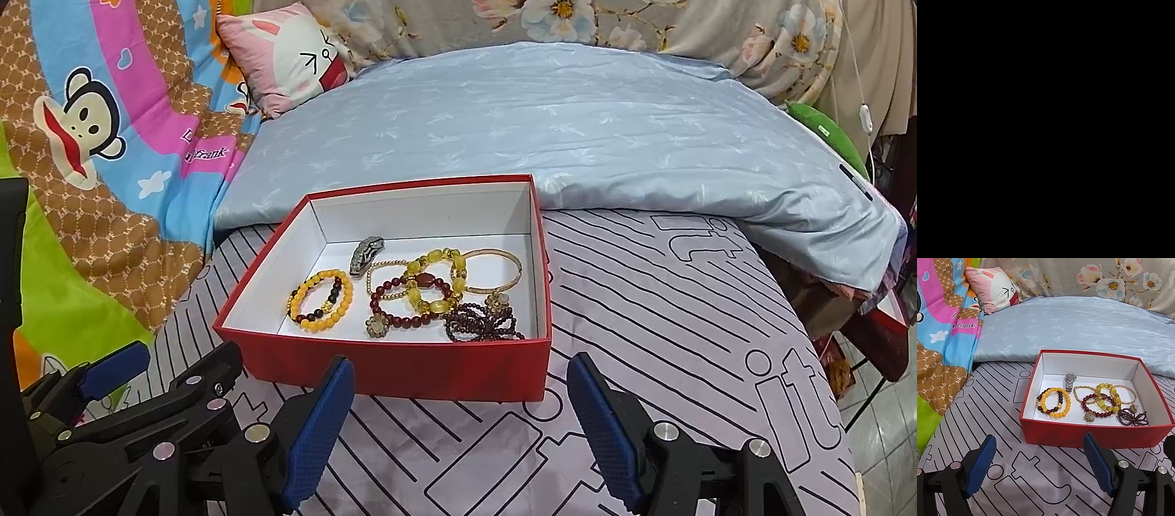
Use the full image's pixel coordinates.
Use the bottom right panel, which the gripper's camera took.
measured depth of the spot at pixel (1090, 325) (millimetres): 503
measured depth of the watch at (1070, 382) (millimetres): 295
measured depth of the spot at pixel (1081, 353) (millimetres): 297
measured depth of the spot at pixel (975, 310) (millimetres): 542
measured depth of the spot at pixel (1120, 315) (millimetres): 677
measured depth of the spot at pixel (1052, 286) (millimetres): 867
